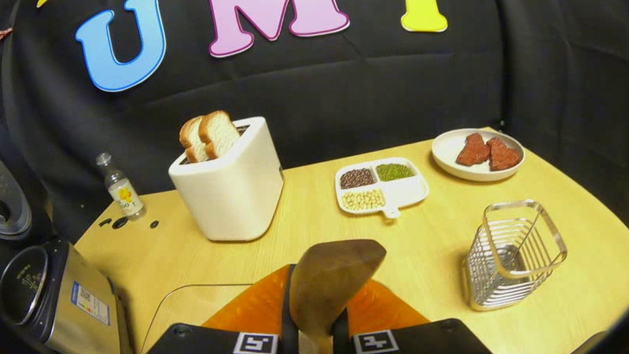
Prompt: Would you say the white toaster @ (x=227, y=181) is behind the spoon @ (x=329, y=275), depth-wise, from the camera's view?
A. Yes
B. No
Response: A

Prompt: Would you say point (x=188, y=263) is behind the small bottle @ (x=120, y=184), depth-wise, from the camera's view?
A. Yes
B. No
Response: B

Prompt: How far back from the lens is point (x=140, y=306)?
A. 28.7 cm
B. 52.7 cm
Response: A

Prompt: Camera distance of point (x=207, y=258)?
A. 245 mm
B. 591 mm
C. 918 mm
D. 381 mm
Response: D

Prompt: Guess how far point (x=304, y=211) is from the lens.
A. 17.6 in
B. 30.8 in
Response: A

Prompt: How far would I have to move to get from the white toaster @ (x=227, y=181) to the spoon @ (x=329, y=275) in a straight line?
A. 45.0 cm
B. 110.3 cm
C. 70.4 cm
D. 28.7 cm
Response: D

